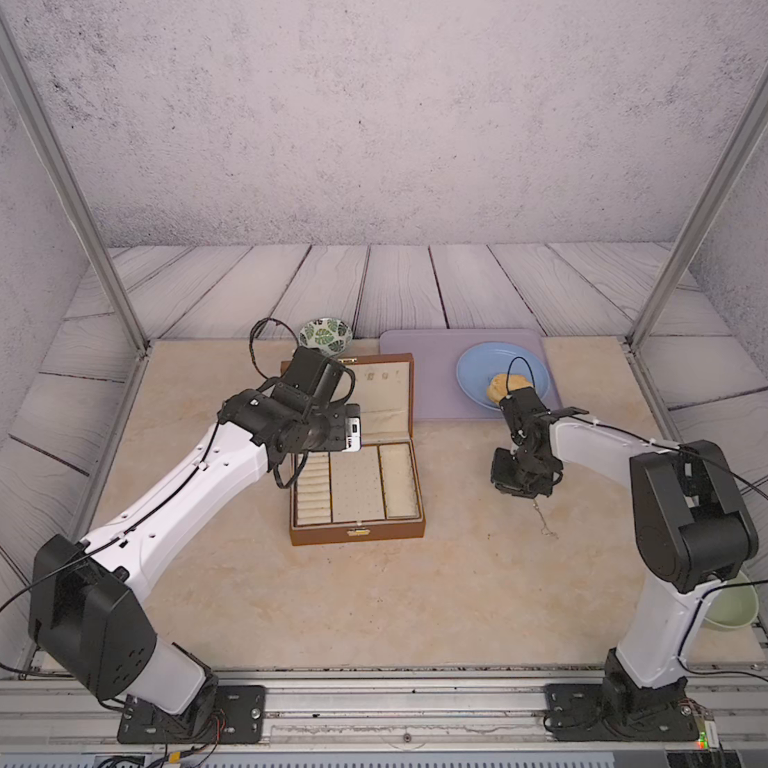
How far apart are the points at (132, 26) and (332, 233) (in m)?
0.458
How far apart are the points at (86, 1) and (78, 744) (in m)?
1.059
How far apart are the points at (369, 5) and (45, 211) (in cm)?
63.9
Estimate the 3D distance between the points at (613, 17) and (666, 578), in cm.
78.6
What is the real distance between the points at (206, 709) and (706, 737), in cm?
67.5
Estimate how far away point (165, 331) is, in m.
1.261
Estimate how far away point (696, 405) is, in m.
1.067
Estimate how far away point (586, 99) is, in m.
0.872
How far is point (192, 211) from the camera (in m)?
1.026
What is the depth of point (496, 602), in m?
0.854
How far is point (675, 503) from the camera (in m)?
0.517
